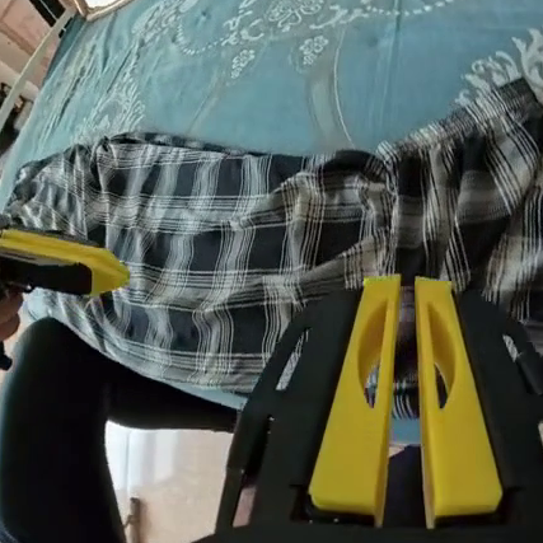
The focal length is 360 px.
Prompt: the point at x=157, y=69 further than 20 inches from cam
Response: yes

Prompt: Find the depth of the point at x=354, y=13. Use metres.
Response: approx. 0.407 metres

